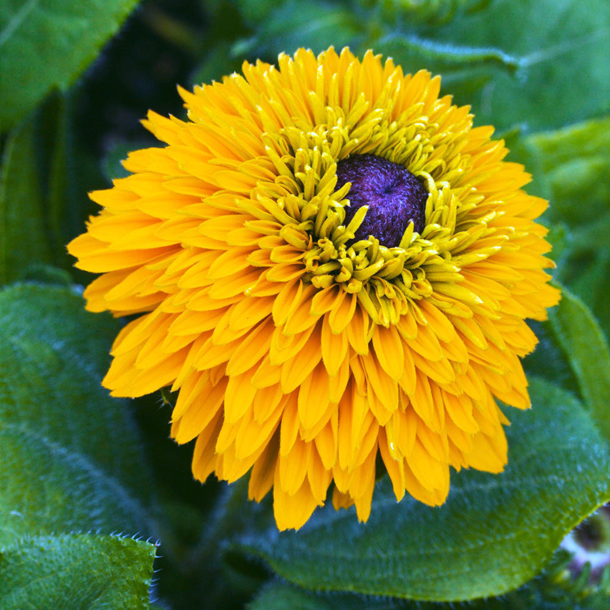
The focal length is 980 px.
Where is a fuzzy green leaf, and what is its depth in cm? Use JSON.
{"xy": [466, 523], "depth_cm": 20.9}
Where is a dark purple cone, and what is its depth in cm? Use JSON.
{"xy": [382, 197], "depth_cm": 17.8}
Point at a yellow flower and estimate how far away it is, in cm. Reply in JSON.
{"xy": [321, 285], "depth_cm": 16.8}
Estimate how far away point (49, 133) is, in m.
0.268
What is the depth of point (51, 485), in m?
0.204
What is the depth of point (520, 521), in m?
0.200
